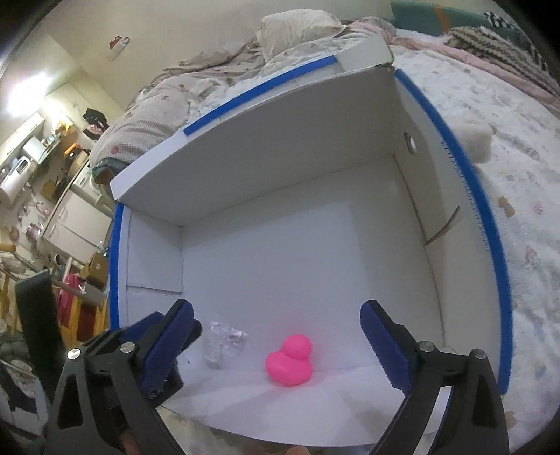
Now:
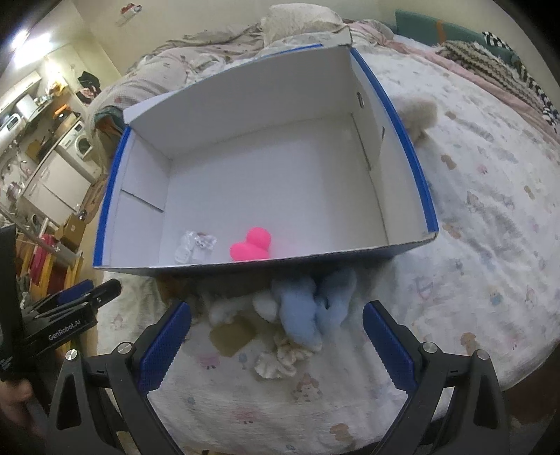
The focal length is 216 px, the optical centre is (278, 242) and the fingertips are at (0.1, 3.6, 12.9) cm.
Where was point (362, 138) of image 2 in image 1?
[413, 194]
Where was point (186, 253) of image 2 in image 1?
[215, 351]
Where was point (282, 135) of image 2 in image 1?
[311, 194]
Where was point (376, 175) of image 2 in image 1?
[436, 255]
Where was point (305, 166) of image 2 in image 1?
[345, 241]
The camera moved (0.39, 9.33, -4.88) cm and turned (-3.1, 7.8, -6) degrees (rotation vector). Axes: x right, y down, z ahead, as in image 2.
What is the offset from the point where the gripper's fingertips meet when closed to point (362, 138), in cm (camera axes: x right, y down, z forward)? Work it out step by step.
Match in image 1: (413, 194)
Lens distortion: too large to triangulate
Depth by eye ≈ 24.9 cm
Right of the camera ≈ 11.2 cm
Down from the camera ≈ -14.0 cm
From the fingertips = (right, down, depth) - fingertips = (11.2, -14.0, 24.9) - (0.1, 3.6, 12.9) = (11.1, -17.6, 12.0) cm
If I closed now, would that point be between the fingertips? no
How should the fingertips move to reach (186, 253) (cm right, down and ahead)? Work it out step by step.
Match in image 1: (215, 351)
Lens distortion: too large to triangulate
Depth by eye ≈ 27.4 cm
Right of the camera ≈ -12.6 cm
Down from the camera ≈ 1.4 cm
From the fingertips = (right, down, depth) - fingertips = (-12.6, 1.4, 27.4) - (0.1, 3.6, 12.9) = (-12.7, -2.2, 14.5) cm
If I closed now, would that point be between the fingertips? no
